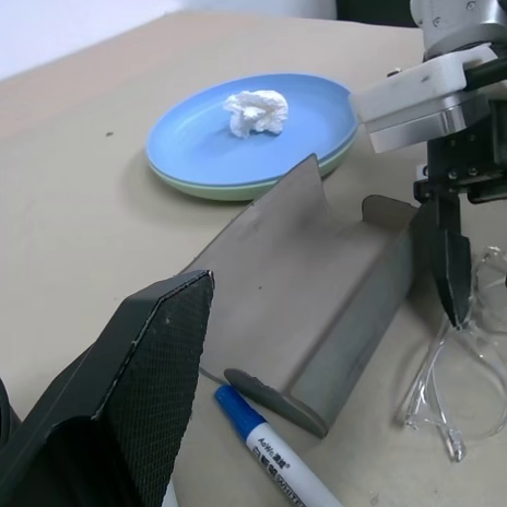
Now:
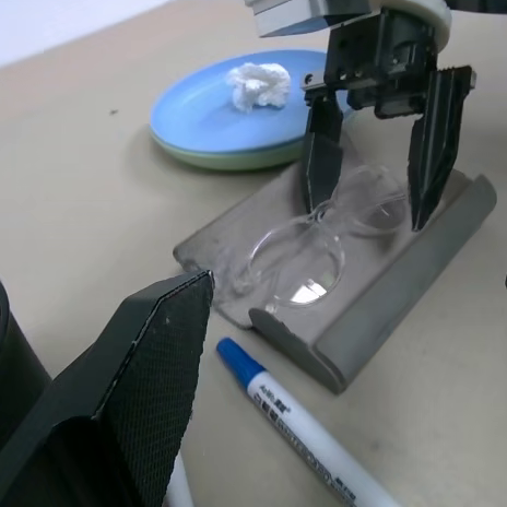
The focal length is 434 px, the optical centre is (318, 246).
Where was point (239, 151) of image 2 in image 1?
[237, 184]
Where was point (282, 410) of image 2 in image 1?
[281, 465]
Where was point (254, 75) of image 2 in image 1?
[251, 103]
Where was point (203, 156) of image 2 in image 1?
[201, 188]
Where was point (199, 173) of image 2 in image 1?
[196, 202]
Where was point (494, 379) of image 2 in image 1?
[492, 431]
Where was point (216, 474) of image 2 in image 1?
out of view
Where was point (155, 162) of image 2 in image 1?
[152, 189]
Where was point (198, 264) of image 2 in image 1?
hidden
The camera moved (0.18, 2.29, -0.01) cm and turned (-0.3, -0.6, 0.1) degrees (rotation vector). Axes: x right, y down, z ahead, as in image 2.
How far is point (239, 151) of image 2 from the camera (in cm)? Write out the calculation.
In image 1: (237, 184)
Lens distortion: small
Without the rotation = (237, 184) rotated by (0.3, 0.6, -0.1) degrees = (242, 182)
Shift in y = 182 − 151 = 31 px
Pixels from centre = 182 − 246 = -64 px
Depth = (focal length × move down − pixels from centre × move ahead) / shift = (434 × 2.29 − (-64) × (-0.01)) / 31 = (993.86 − 0.64) / 31 = 993.22 / 31 = 32.0 cm
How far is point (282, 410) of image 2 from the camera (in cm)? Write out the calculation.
In image 1: (281, 465)
Lens distortion: small
Without the rotation = (281, 465) rotated by (0.3, 0.6, -0.1) degrees = (286, 462)
Shift in y = 462 − 410 = 52 px
Pixels from centre = 462 − 246 = 216 px
Depth = (focal length × move down − pixels from centre × move ahead) / shift = (434 × 2.29 − 216 × (-0.01)) / 52 = (993.86 − (-2.16)) / 52 = 996.02 / 52 = 19.2 cm
